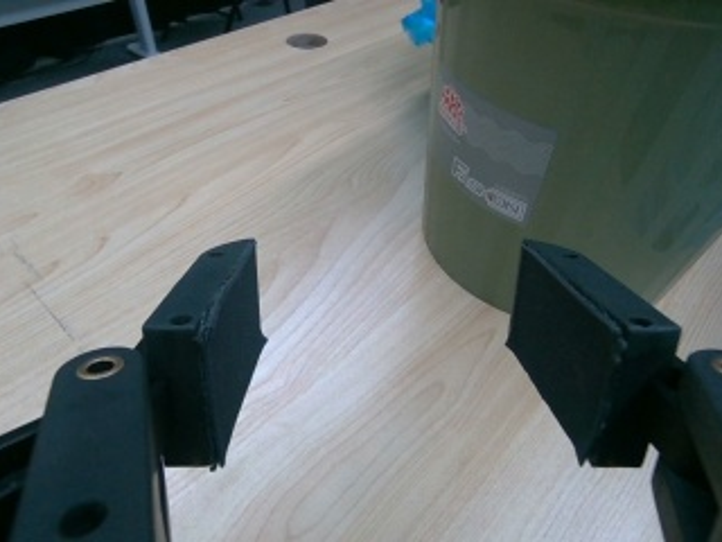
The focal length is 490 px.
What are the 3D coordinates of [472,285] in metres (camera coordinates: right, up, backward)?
(0.067, -0.009, -0.296)

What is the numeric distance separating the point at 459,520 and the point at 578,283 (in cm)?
16.0

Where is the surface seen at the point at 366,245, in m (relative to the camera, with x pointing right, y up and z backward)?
(0.004, 0.017, -0.329)

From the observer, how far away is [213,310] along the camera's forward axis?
0.079 m

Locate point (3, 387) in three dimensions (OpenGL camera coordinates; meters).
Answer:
(-0.180, -0.059, -0.241)

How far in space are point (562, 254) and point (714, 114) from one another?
0.129 m

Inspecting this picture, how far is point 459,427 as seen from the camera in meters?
0.239

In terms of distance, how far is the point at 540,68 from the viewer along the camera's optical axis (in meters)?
0.191

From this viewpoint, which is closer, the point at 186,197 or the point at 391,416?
the point at 391,416

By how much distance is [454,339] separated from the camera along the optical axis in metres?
0.277

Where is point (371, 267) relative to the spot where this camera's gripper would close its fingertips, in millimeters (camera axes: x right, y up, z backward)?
(-1, 4, -202)

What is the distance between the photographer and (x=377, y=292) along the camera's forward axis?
298mm

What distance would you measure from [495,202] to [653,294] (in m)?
0.109

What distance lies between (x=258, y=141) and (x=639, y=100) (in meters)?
0.304

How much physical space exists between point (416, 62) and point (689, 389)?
0.539 m

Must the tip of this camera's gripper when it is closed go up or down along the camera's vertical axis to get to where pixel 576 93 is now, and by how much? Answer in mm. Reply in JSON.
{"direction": "up", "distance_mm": 70}

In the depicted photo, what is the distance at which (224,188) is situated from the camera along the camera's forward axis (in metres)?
0.366

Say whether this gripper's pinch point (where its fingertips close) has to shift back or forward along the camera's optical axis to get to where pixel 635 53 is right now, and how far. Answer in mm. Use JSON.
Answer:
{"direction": "forward", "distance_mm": 58}

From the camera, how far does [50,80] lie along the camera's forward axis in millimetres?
1855

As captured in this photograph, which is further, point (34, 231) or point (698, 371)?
point (34, 231)

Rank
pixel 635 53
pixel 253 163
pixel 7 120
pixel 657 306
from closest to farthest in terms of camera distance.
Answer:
pixel 635 53
pixel 657 306
pixel 253 163
pixel 7 120

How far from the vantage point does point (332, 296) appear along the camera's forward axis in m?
0.295

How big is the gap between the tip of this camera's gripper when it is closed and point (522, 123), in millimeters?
133

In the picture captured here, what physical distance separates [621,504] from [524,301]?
16.9 cm

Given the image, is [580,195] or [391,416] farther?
[391,416]

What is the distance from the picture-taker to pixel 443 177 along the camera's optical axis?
273 mm

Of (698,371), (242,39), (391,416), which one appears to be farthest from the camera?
(242,39)
